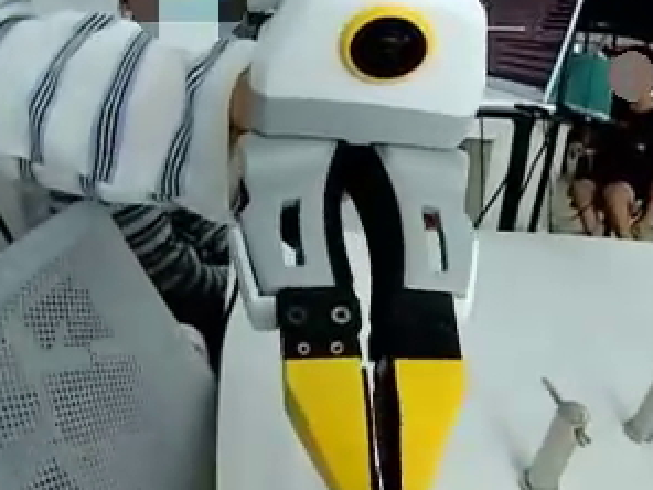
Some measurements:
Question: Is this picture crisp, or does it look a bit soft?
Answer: It looks a bit soft and blurry, with little fine detail.

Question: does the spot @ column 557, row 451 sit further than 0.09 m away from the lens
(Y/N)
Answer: Y

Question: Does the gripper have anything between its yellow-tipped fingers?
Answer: No, it doesn't appear to be holding anything.

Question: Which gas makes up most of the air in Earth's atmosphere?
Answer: Nitrogen

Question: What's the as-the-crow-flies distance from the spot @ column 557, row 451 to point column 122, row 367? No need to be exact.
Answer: 0.25 m

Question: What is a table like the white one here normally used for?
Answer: Putting things on or working at

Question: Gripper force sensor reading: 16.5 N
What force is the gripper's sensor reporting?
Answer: 16.5 N

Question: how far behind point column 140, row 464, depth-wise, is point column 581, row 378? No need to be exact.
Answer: The gap is 0.10 m.

